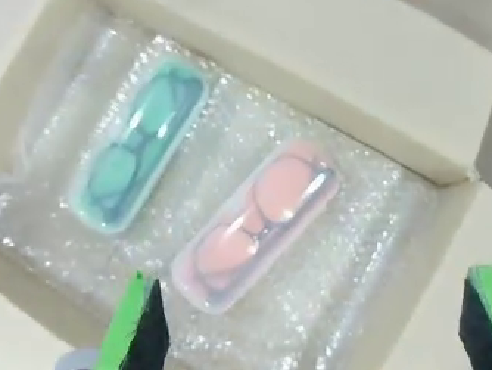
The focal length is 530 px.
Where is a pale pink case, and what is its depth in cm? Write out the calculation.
Location: (287, 190)
Endpoints: (187, 300), (323, 154)
Size in the image = sqrt((323 - 187)^2 + (300 - 154)^2) = 200 px
Physical size: about 17.1 cm
Depth = focal length * physical size / size in the image = 530 * 17.1 / 200 = 45.3 cm
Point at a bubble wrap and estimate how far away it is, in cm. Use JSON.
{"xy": [271, 350], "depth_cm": 43.2}
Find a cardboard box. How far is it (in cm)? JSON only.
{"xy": [357, 58], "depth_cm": 39.3}
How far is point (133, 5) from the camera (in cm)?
43.3
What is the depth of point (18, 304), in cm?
36.1
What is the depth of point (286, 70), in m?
0.389
